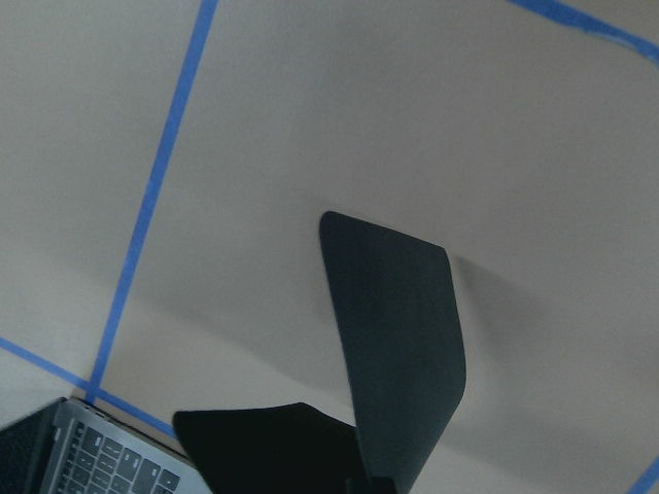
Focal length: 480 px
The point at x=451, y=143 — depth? It's roughly 28.6 cm from the lens.
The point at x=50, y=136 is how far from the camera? Approximately 34.1 cm.
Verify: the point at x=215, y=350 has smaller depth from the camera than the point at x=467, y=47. no
